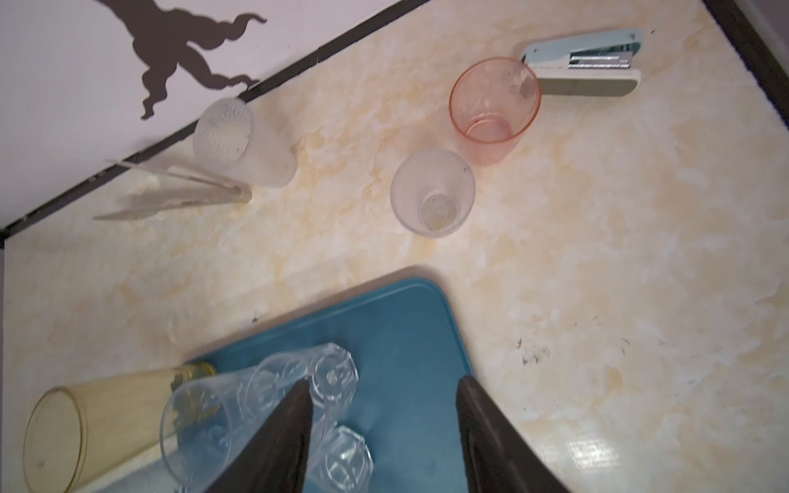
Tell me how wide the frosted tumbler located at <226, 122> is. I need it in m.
0.069m or so.
